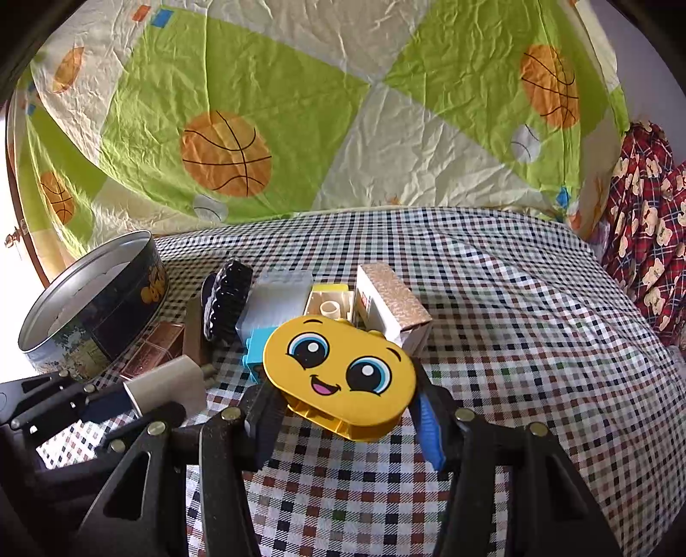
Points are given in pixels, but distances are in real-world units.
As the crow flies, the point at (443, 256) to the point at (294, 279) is 0.178 meters.
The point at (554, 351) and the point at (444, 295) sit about 0.120 meters from each other.
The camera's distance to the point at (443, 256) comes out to 0.300 meters.
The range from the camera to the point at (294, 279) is 0.238 meters.
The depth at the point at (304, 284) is 0.232 meters.
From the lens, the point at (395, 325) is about 0.161 meters away.
